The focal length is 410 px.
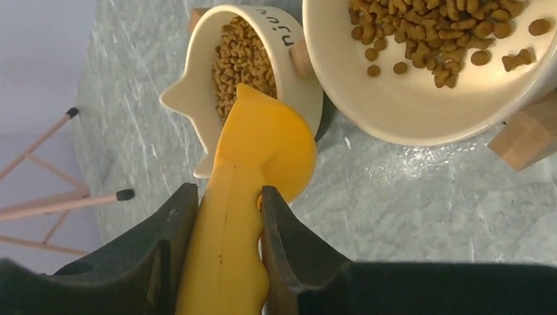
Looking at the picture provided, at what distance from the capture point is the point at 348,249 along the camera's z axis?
1.035 ft

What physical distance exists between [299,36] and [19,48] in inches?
25.05

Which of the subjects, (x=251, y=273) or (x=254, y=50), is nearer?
(x=251, y=273)

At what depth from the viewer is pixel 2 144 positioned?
0.949m

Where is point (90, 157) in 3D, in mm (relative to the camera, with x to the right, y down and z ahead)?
(-425, -1, 885)

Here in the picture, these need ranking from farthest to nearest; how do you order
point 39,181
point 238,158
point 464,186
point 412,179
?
point 39,181, point 412,179, point 464,186, point 238,158

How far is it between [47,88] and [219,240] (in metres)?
0.886

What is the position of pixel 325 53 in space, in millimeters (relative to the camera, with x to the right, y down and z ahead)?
(26, -57, 226)

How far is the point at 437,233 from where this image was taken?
254 millimetres

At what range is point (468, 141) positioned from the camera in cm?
22.7

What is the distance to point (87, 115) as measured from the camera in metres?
0.838

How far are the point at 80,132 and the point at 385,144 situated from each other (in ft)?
2.777

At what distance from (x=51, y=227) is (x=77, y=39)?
1.562ft

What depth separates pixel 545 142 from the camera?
15.8cm

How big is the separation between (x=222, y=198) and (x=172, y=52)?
388mm

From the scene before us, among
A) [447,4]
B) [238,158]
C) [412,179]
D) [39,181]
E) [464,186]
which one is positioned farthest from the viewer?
[39,181]

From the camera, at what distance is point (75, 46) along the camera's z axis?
0.736 meters

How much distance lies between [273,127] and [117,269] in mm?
124

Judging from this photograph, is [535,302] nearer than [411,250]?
Yes

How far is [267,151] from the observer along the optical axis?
17.7 centimetres

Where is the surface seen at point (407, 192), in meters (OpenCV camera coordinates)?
(0.080, 0.022, 0.264)

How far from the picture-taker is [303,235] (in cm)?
9.7
